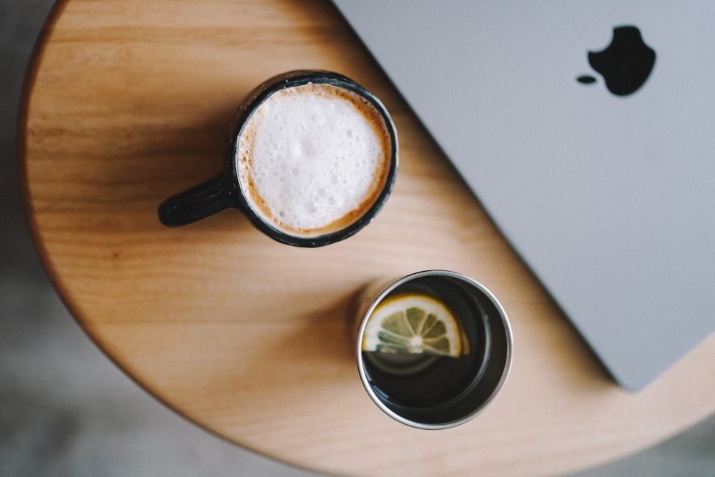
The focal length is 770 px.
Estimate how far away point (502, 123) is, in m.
0.41
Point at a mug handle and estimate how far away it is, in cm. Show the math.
Location: (196, 202)
Endpoints: (159, 219), (230, 187)
Size in pixels = sqrt((230 - 159)**2 + (219 - 187)**2) = 78 px
Actual size ~ 3.7 cm
Distance = focal length * actual size / size in pixels = 770 * 3.7 / 78 = 36.5 cm
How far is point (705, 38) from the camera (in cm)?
42.1
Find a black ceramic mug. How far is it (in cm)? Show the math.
Location: (300, 162)
Endpoints: (161, 220), (390, 121)
Size in pixels = sqrt((390 - 161)**2 + (220 - 121)**2) = 249 px
Actual size ~ 12.2 cm
Distance = focal length * actual size / size in pixels = 770 * 12.2 / 249 = 37.7 cm
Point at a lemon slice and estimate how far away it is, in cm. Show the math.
Location: (413, 327)
Endpoints: (367, 324), (461, 331)
Size in pixels = sqrt((461 - 367)**2 + (331 - 324)**2) = 94 px
Actual size ~ 5.1 cm
Distance = focal length * actual size / size in pixels = 770 * 5.1 / 94 = 41.8 cm
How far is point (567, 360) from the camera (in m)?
0.43
